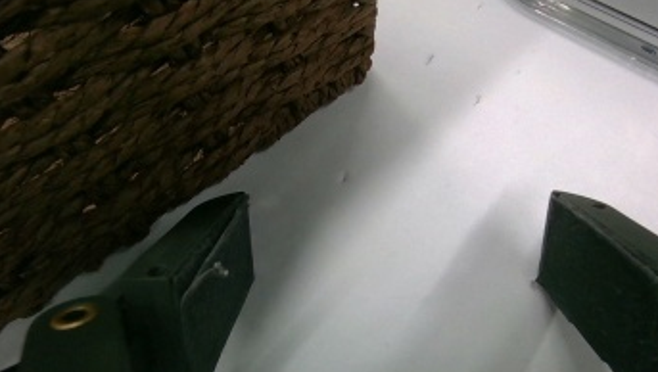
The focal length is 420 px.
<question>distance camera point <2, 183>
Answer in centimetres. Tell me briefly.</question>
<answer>Roughly 7.8 cm from the viewpoint.</answer>
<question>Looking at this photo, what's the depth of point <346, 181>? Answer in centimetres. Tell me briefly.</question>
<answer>11.6 cm or so.</answer>
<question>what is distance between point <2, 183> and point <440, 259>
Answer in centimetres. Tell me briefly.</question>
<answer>It's about 9.2 cm.</answer>
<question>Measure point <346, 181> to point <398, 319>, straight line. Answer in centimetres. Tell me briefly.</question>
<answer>Somewhere around 4.0 cm.</answer>
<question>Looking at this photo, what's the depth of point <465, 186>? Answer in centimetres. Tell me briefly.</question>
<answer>About 11.4 cm from the camera.</answer>
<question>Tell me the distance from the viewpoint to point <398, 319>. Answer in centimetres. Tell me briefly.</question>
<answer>About 9.7 cm.</answer>
